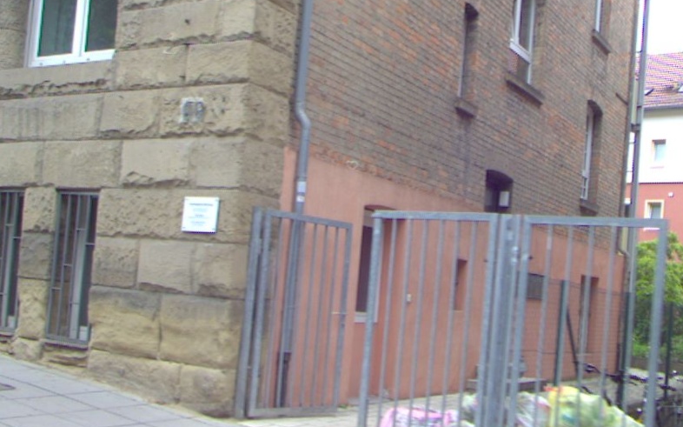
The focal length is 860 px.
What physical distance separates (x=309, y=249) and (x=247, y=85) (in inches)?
67.4

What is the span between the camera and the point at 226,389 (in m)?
7.48

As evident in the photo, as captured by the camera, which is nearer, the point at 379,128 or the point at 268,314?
the point at 268,314

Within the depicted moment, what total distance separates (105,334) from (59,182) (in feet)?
5.43

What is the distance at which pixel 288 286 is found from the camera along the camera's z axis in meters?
7.98

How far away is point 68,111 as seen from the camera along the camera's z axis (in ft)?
29.2

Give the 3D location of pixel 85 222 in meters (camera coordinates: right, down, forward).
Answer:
(-2.70, 0.09, 9.22)

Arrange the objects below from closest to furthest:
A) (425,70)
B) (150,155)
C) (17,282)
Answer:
(150,155) < (17,282) < (425,70)

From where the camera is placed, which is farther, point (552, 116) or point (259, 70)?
point (552, 116)

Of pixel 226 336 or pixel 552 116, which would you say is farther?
pixel 552 116

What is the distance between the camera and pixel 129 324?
320 inches

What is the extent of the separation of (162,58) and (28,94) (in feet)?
6.45

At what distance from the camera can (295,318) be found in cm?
826

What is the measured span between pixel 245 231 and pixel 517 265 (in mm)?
2544

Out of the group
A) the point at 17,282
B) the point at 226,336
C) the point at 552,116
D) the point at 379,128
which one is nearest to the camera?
the point at 226,336

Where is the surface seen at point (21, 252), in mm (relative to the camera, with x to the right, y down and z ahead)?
(-3350, 406, 9144)

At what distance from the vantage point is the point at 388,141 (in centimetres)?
996

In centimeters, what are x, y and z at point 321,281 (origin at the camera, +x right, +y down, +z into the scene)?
(-19, 64, 840)

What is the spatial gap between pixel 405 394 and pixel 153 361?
334cm

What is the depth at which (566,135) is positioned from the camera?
15113 mm

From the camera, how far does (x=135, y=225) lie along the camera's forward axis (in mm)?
8235

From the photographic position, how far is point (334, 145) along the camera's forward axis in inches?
356

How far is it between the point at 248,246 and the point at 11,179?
321cm
